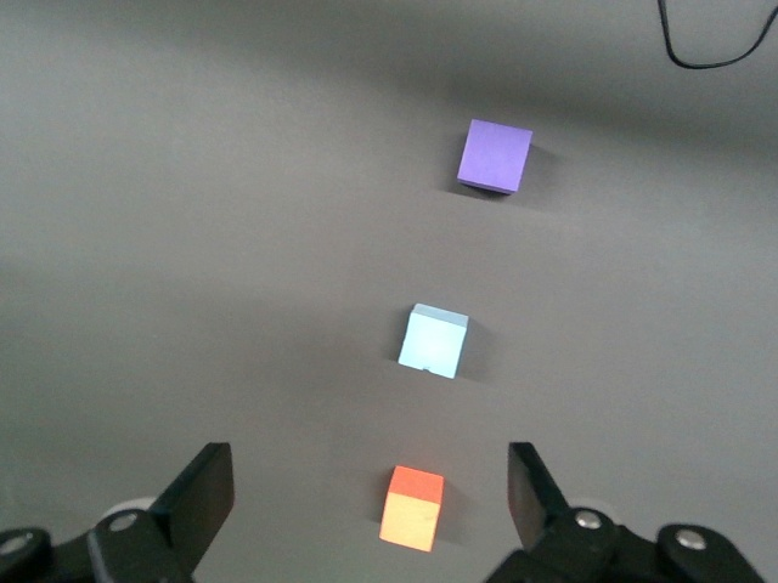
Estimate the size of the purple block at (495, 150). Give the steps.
Physical size ~ 6.3 cm
Opposite edges: (487, 188), (501, 125)
Size in pixels = sqrt((501 - 487)**2 + (188 - 125)**2) = 65 px
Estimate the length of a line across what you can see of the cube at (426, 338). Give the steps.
Physical size ~ 5.8 cm
Opposite edges: (406, 333), (460, 347)
Size in pixels = sqrt((460 - 406)**2 + (347 - 333)**2) = 56 px
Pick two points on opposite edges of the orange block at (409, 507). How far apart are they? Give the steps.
Physical size ~ 6.1 cm
Opposite edges: (385, 502), (437, 514)
Size in pixels = sqrt((437 - 385)**2 + (514 - 502)**2) = 53 px
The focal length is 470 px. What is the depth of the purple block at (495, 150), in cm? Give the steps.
Distance = focal length * physical size / size in pixels = 470 * 6.3 / 65 = 45.6 cm
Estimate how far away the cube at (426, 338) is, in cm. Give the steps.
Distance = focal length * physical size / size in pixels = 470 * 5.8 / 56 = 48.7 cm
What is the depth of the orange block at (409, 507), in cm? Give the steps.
Distance = focal length * physical size / size in pixels = 470 * 6.1 / 53 = 54.1 cm
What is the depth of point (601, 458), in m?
0.551
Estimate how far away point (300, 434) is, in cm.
60.5
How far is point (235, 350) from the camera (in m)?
0.603
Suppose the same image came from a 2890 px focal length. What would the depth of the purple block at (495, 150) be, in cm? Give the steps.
Distance = focal length * physical size / size in pixels = 2890 * 6.3 / 65 = 280.1 cm
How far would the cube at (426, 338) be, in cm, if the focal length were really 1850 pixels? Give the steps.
Distance = focal length * physical size / size in pixels = 1850 * 5.8 / 56 = 191.6 cm
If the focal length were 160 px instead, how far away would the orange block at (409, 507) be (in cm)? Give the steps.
Distance = focal length * physical size / size in pixels = 160 * 6.1 / 53 = 18.4 cm
